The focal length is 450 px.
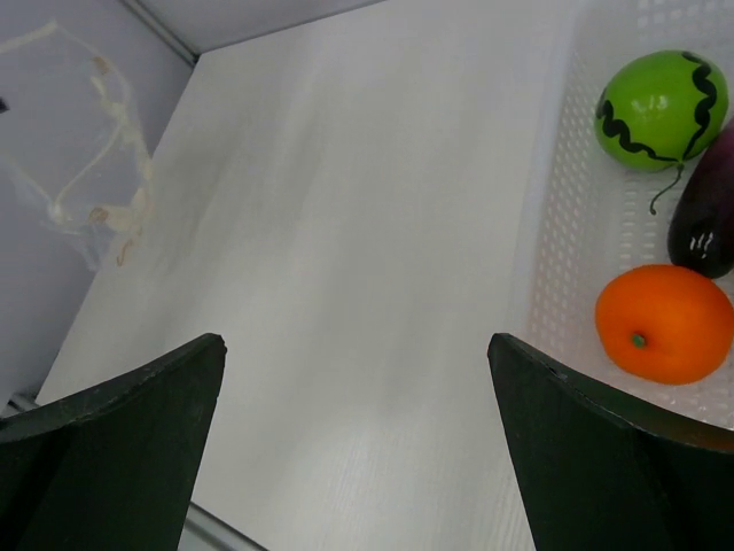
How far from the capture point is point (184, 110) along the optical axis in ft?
2.745

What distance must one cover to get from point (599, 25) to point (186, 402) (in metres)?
0.389

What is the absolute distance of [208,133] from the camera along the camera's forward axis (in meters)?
0.756

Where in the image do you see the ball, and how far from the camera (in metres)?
(660, 109), 0.302 metres

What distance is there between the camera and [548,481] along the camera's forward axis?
102 mm

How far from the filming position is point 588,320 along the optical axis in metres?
0.338

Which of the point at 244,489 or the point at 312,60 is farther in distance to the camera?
the point at 312,60

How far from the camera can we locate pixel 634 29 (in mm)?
343

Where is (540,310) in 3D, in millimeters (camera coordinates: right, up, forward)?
(112, -20, 290)

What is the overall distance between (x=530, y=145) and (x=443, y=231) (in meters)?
0.118

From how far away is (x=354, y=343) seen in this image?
0.449 metres

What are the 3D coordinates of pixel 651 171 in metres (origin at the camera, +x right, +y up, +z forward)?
(0.216, 0.082, 0.337)

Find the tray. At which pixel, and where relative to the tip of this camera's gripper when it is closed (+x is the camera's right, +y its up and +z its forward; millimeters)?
[562, 230], offset (142, 55, 168)

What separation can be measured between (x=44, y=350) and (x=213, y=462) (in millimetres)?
503

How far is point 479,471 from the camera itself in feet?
1.140

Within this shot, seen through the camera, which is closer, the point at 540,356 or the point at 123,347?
the point at 540,356

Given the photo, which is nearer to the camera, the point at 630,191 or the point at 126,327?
the point at 630,191

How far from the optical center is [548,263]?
300 millimetres

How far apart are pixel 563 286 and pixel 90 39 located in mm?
900

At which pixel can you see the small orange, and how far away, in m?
[663, 323], 0.271 m
